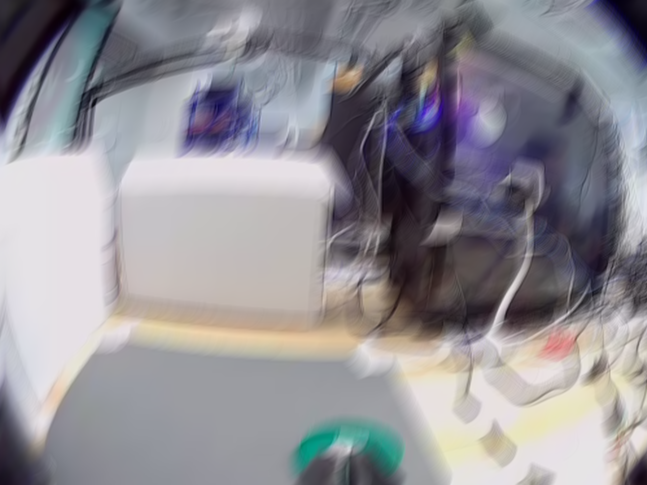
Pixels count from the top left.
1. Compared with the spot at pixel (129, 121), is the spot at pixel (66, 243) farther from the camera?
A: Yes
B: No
B
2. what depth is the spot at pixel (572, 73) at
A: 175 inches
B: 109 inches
B
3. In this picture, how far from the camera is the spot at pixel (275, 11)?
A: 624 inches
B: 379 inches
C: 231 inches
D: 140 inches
D
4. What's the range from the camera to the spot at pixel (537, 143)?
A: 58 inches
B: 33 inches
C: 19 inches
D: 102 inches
C
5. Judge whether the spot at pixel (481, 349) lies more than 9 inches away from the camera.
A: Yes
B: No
A
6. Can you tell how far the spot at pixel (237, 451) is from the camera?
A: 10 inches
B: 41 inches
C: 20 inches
A
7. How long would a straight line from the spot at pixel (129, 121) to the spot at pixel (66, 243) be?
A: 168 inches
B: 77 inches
A
